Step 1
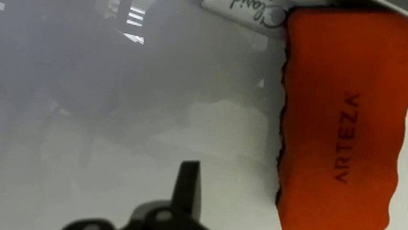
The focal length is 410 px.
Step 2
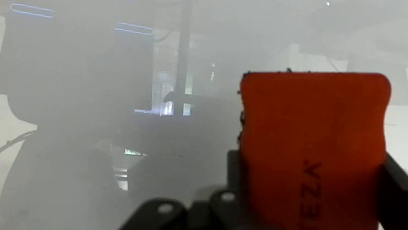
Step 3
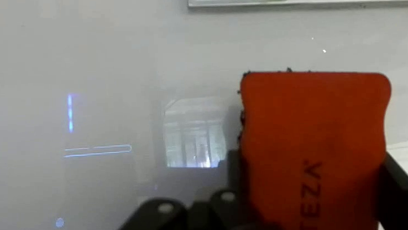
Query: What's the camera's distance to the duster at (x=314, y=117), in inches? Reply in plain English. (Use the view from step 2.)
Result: The camera's distance to the duster at (x=314, y=117) comes out to 5.9 inches.
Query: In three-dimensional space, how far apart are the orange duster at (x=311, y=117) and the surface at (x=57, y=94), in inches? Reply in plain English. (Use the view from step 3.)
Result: Measured in 3D, the distance from the orange duster at (x=311, y=117) to the surface at (x=57, y=94) is 5.1 inches.
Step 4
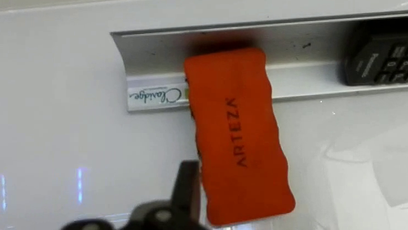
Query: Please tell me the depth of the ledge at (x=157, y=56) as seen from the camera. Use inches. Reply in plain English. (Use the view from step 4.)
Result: The camera is separated from the ledge at (x=157, y=56) by 10.7 inches.
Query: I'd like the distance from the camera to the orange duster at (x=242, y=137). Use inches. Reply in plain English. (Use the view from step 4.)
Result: From where the picture was taken, the orange duster at (x=242, y=137) is about 10.0 inches away.
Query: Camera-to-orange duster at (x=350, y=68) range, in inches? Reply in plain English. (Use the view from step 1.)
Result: The camera is separated from the orange duster at (x=350, y=68) by 6.5 inches.
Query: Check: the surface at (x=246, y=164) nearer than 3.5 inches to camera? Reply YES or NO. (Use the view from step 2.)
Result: NO.
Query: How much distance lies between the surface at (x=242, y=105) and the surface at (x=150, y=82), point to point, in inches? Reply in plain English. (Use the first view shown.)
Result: The Euclidean distance from the surface at (x=242, y=105) to the surface at (x=150, y=82) measures 1.9 inches.
